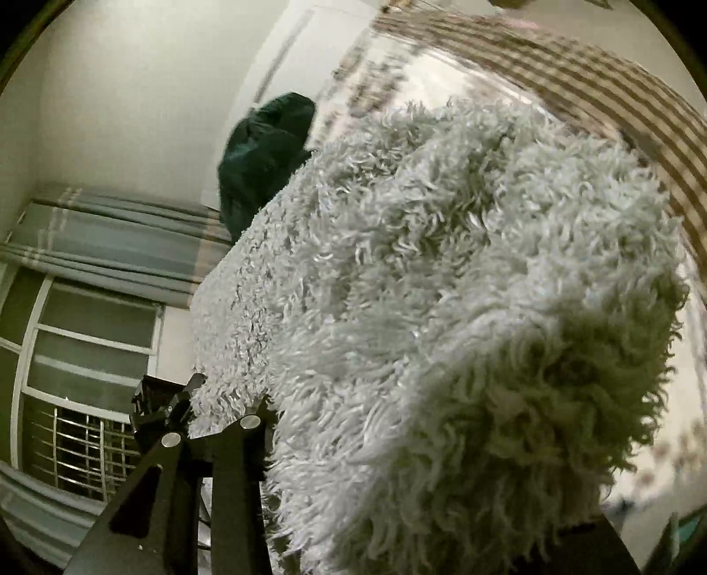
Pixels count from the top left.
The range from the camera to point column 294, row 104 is 1051 millimetres.
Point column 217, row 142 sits 1223 millimetres from the camera.
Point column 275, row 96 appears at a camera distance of 1056 millimetres.
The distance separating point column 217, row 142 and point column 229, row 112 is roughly 205 millimetres.
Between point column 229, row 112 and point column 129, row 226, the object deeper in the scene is point column 129, row 226.
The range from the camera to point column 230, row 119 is 1124 millimetres.
